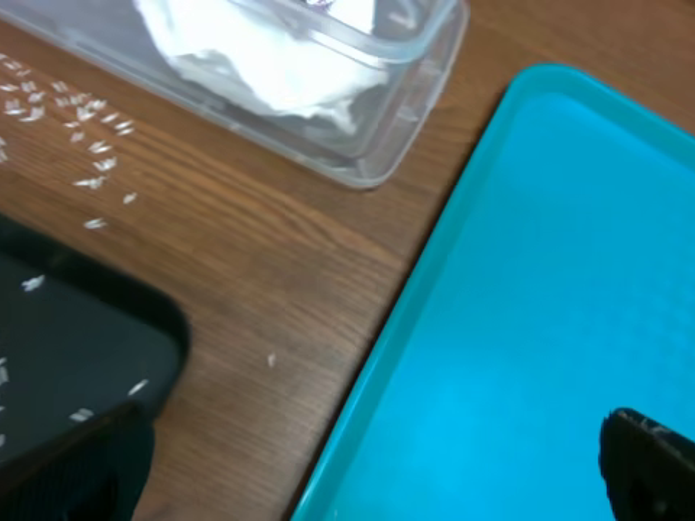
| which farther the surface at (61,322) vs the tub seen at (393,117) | the tub seen at (393,117) |
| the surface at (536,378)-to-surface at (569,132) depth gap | 2.7 in |
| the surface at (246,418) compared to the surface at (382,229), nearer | the surface at (246,418) |
